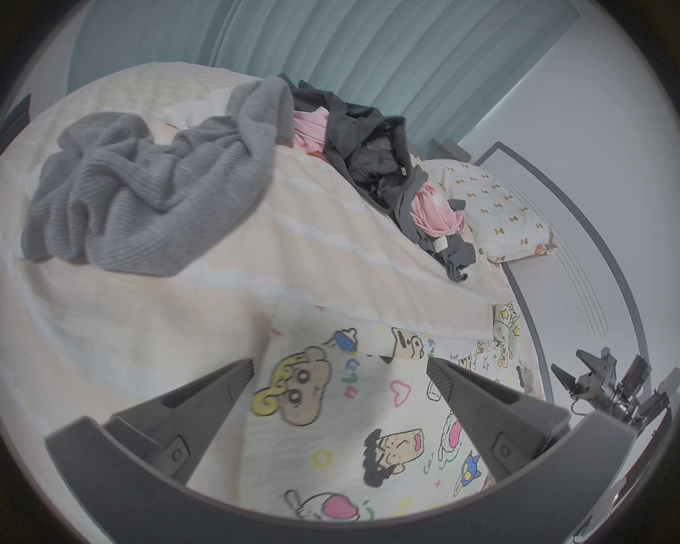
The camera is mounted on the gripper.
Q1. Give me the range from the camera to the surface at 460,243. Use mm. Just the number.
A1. 312

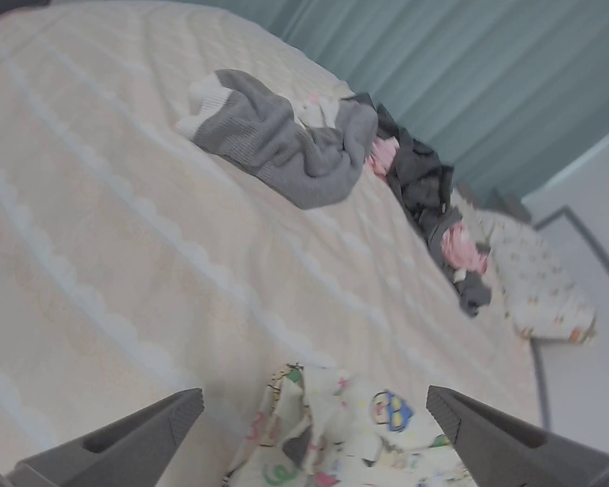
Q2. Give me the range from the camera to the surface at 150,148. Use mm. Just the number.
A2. 206

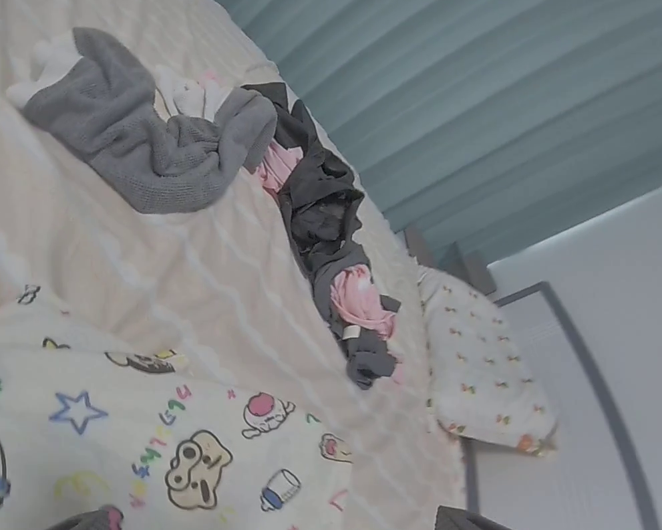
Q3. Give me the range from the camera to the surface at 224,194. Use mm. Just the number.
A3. 442

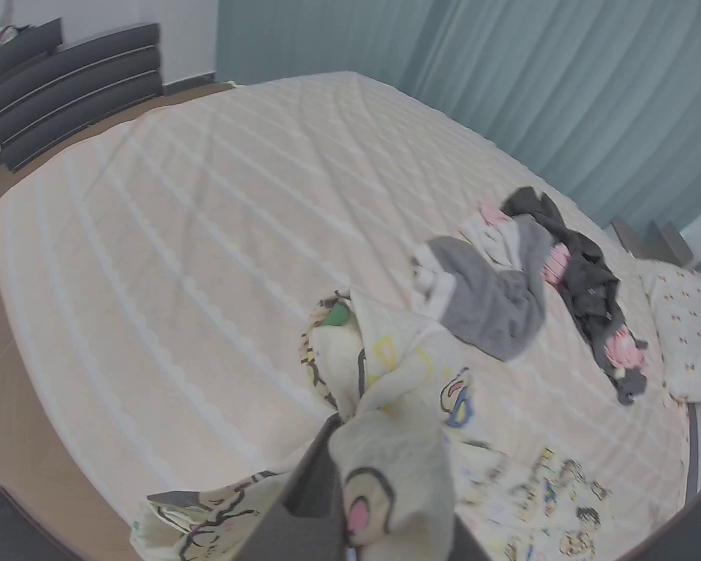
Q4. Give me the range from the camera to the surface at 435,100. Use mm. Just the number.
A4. 1133

